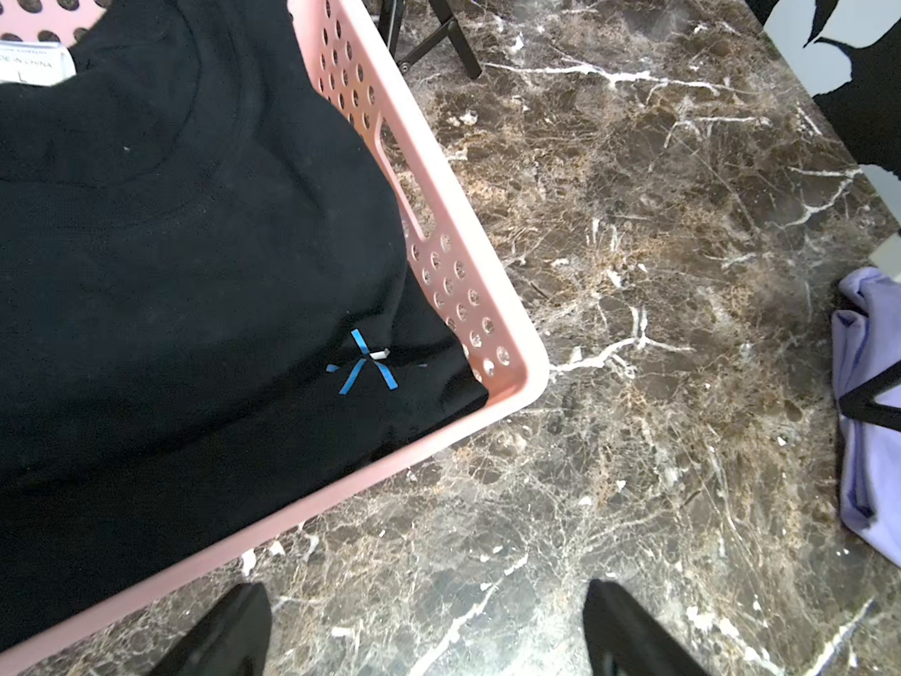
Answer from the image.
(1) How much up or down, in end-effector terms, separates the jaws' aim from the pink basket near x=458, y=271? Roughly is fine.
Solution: Up by 3 centimeters.
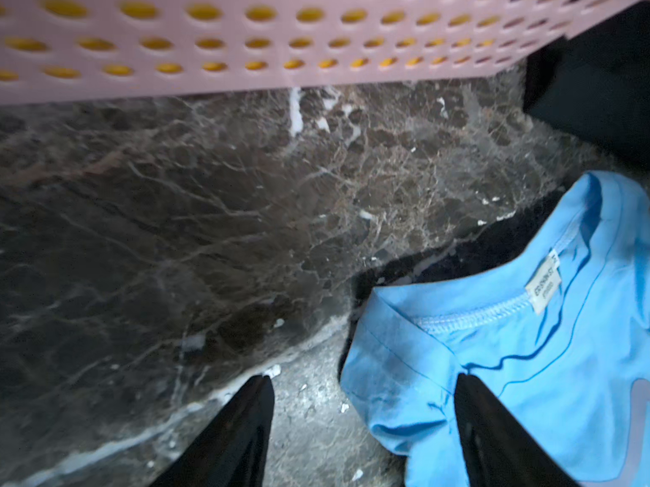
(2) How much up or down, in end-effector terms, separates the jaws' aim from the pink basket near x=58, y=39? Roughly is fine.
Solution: Up by 10 centimeters.
